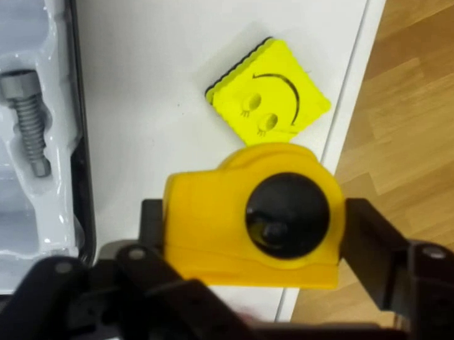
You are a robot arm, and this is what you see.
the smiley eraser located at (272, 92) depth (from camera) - 25 centimeters.
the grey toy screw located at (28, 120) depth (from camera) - 22 centimeters.
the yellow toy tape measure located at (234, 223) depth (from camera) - 16 centimeters.
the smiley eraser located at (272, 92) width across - 5 centimeters.
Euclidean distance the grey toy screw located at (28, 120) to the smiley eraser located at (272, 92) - 13 centimeters.
